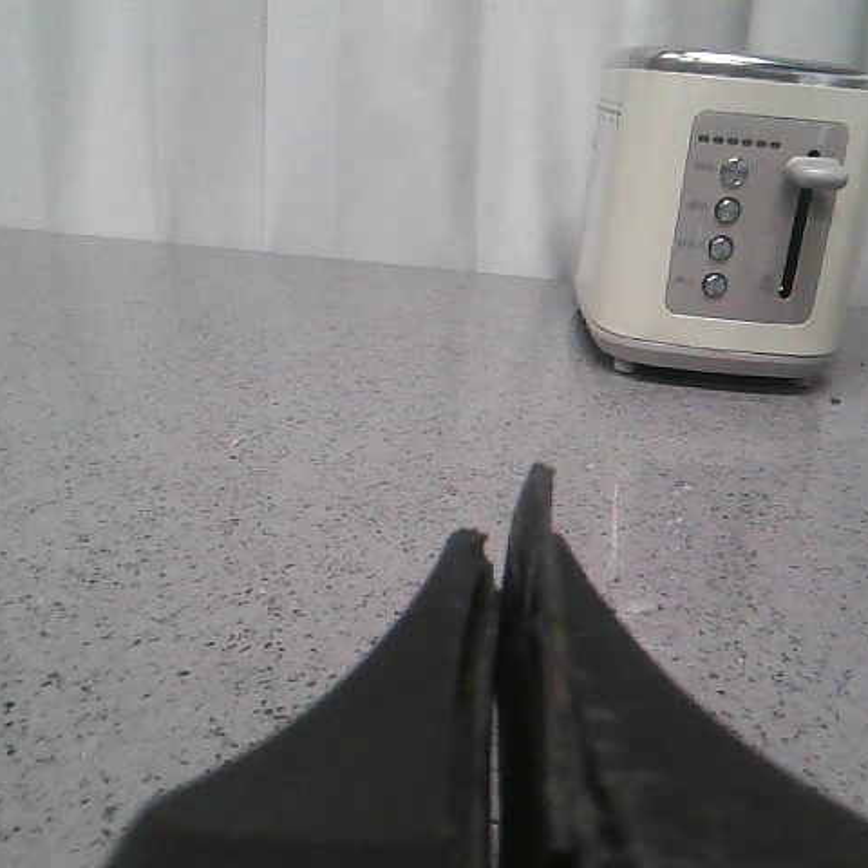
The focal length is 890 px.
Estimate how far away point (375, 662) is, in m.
0.079
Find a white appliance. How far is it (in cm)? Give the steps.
Pixel: (733, 172)
Edge pixels: (712, 371), (750, 57)
Span in the image = sqrt((750 - 712)**2 + (371 - 57)**2) = 316 px
Actual span ~ 16.7 cm
Distance = focal length * actual span / span in the image = 890 * 16.7 / 316 = 47.0 cm
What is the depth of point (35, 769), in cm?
21.4
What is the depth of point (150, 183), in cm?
74.0
